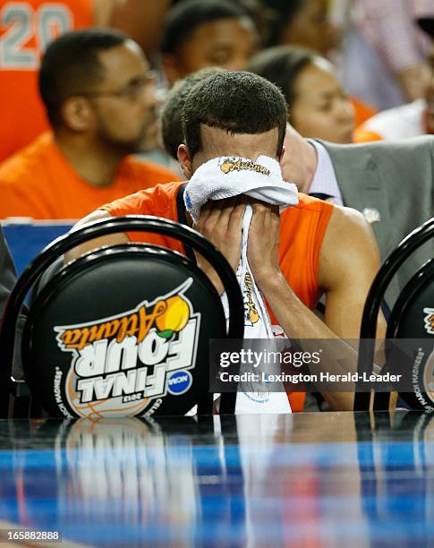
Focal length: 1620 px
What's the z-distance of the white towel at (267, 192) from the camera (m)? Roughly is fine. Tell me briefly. From the lens, the white towel at (267, 192) is about 2.46 m away.
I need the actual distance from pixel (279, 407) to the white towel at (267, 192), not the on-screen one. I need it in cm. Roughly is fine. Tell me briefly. The actual distance between pixel (279, 407) and the white towel at (267, 192) is close to 33 cm.
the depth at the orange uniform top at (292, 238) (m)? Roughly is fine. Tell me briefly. The orange uniform top at (292, 238) sits 2.73 m from the camera.
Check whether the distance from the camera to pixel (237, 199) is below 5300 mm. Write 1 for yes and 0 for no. 1
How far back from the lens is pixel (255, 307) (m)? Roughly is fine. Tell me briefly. Along the camera's viewing axis, pixel (255, 307) is 2.49 m out.
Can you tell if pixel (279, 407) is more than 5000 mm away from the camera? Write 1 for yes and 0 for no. 0
